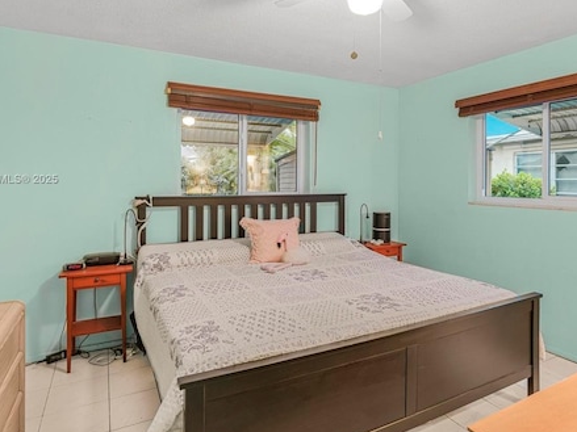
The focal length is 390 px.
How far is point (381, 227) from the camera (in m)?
4.160
